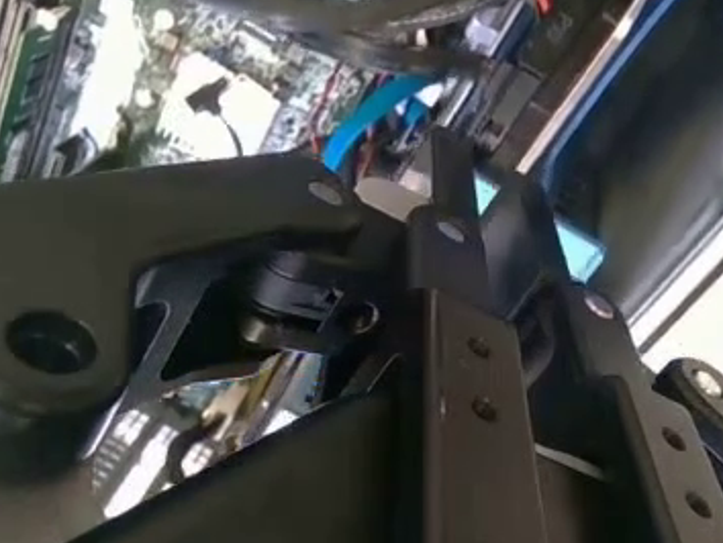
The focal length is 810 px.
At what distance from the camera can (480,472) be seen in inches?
3.01

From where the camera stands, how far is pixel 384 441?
8.5 cm

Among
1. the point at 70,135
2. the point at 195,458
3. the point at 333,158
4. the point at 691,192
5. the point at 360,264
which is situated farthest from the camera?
the point at 195,458

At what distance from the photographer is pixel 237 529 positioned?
0.071 metres

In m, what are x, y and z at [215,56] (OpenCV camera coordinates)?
(-0.063, -0.093, 0.353)

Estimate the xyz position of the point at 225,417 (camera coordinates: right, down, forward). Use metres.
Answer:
(-0.070, 0.076, 0.438)

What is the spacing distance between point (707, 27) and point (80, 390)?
27.2cm

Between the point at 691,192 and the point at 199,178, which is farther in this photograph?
the point at 691,192

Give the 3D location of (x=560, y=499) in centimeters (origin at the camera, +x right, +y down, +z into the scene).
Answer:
(2.2, 2.5, 8.8)

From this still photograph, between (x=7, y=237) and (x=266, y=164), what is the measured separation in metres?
0.039

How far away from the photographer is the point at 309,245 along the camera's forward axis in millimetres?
105

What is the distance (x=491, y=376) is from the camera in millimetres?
90

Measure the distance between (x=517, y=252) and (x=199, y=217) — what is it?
0.200 ft

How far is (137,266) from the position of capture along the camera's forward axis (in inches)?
3.35

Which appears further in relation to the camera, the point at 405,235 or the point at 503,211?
the point at 503,211

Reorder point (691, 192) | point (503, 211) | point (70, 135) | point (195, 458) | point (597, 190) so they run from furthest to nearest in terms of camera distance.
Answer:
point (195, 458) > point (70, 135) > point (597, 190) > point (691, 192) > point (503, 211)

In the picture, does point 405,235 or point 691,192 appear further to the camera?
point 691,192

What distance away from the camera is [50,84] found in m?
0.379

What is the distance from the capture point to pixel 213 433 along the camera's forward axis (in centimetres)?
44.1

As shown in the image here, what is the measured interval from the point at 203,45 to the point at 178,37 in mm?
11

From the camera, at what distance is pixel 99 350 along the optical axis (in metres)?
0.075

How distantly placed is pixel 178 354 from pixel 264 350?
12mm

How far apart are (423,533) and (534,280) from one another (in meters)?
0.066
